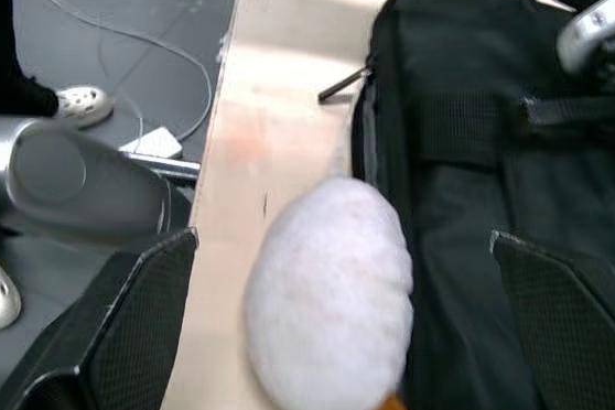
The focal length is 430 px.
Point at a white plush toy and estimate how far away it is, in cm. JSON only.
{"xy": [327, 310], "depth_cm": 13.6}
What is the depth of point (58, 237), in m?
0.35
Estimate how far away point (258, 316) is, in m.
0.15
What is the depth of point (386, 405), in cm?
13.0
